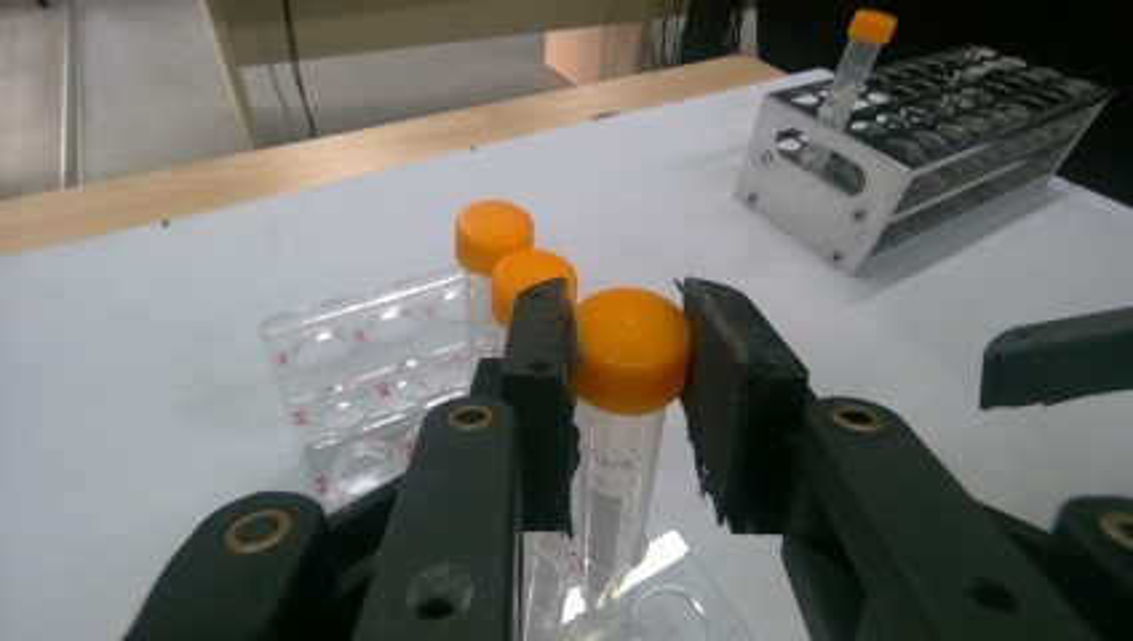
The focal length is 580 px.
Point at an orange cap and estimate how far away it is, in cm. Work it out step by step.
Position in the image: (642, 353)
Opposite edges: (583, 352), (688, 352)
Span in the image = 688 - 583 = 105 px
Physical span: about 1.7 cm
Depth = focal length * physical span / span in the image = 580 * 1.7 / 105 = 9.4 cm
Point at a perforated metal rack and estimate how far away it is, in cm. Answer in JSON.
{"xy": [968, 121], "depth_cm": 34.2}
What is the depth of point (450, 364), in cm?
18.5
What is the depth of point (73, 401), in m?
0.243
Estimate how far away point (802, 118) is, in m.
0.338
